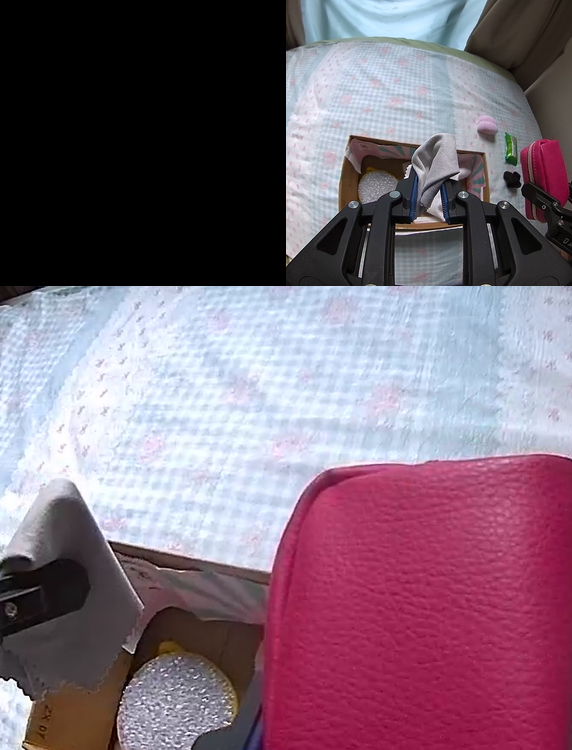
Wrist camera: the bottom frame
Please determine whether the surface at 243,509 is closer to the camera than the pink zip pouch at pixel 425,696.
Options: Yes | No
No
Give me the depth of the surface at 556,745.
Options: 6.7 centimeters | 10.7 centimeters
6.7 centimeters
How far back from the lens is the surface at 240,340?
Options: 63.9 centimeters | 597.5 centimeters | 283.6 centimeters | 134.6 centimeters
63.9 centimeters
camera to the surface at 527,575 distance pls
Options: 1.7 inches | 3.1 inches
3.1 inches
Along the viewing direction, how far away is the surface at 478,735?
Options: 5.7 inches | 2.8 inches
2.8 inches
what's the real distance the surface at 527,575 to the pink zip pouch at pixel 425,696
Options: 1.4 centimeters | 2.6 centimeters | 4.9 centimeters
2.6 centimeters
